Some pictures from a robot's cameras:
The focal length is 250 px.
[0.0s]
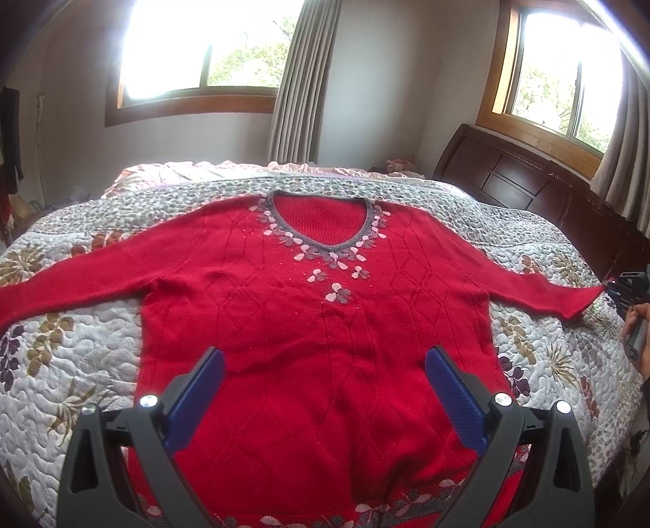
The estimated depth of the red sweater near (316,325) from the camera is 22 cm.
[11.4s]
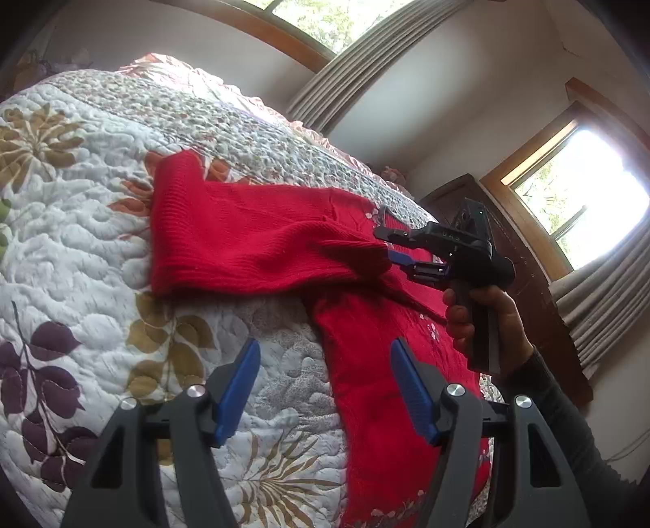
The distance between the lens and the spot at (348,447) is 16 cm.
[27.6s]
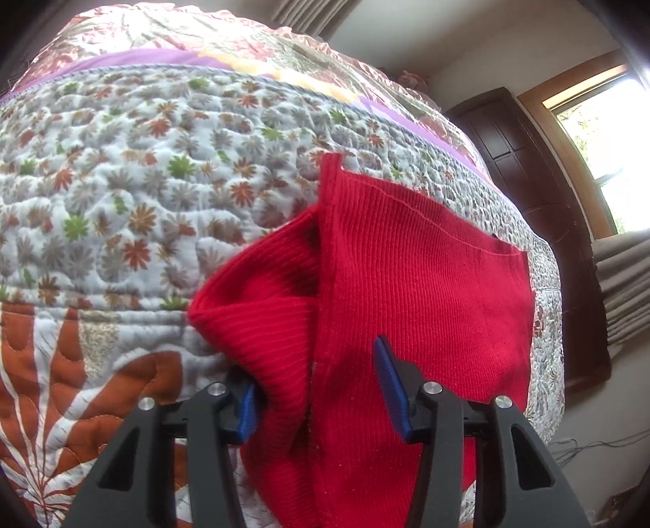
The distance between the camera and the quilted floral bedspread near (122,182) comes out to 7 cm.
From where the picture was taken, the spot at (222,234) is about 10 cm away.
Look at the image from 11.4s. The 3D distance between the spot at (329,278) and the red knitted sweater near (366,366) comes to 9 cm.
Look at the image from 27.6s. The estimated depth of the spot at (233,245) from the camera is 10 cm.
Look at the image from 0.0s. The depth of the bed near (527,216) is 54 cm.
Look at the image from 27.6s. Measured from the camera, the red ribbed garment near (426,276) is 15 cm away.
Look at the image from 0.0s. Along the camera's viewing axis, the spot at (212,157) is 148 cm out.
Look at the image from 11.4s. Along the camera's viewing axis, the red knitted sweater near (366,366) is 22 cm out.
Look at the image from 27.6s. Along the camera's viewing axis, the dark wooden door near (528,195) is 86 cm out.
